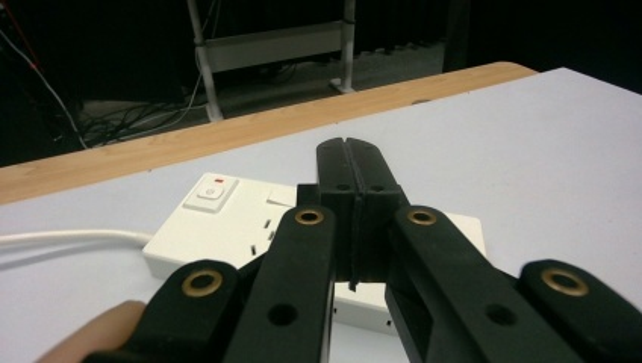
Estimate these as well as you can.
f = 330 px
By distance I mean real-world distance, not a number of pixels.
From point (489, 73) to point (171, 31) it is 1549 mm.
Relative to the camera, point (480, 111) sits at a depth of 403 mm.
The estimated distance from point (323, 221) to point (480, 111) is 393 mm.
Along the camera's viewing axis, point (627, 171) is 310 mm out.
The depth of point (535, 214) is 268 mm.
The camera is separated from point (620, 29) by 861 mm.
